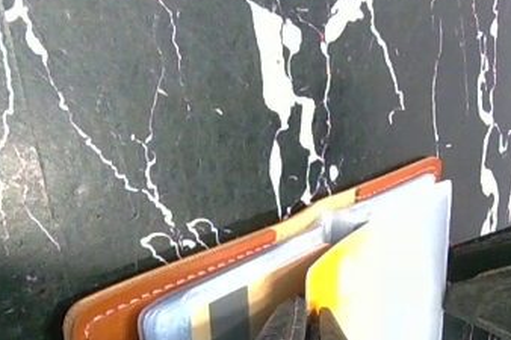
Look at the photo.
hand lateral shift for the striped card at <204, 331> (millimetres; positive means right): -23
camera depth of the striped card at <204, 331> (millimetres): 133
